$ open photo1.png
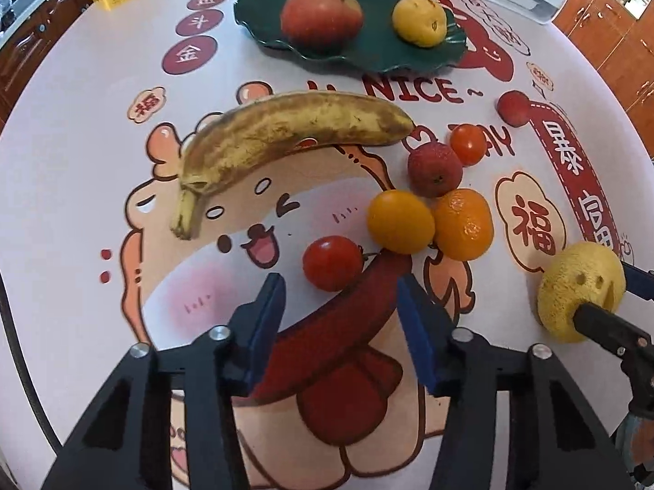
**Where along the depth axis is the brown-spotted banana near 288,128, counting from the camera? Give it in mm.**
145

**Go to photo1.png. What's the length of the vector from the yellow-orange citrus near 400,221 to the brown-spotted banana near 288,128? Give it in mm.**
76

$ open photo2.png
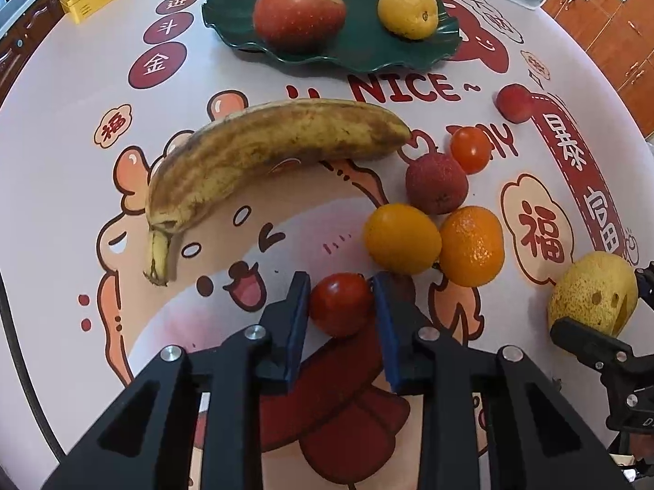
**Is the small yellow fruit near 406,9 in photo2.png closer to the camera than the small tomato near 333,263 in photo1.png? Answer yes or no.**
no

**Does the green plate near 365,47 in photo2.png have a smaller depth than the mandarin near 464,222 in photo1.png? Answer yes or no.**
no

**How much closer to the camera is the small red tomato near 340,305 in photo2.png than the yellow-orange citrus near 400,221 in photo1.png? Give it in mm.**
29

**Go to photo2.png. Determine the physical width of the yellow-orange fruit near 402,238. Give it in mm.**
36

